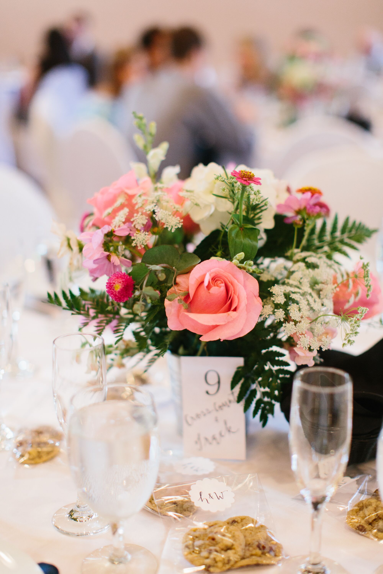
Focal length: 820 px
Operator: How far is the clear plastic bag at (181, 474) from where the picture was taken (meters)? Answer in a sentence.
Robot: The clear plastic bag at (181, 474) lies at roughly 0.805 m from the camera.
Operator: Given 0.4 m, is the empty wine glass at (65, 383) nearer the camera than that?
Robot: No
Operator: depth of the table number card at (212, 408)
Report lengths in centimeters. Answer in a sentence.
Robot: Along the camera's viewing axis, the table number card at (212, 408) is 84.5 cm out.
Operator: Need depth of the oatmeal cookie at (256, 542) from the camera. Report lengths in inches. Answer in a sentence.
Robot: The estimated depth of the oatmeal cookie at (256, 542) from the camera is 27.9 in.
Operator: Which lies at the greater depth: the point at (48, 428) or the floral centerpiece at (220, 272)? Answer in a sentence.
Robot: Out of the point at (48, 428) and the floral centerpiece at (220, 272), the one further from the camera is the point at (48, 428).
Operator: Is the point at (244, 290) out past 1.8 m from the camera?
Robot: No
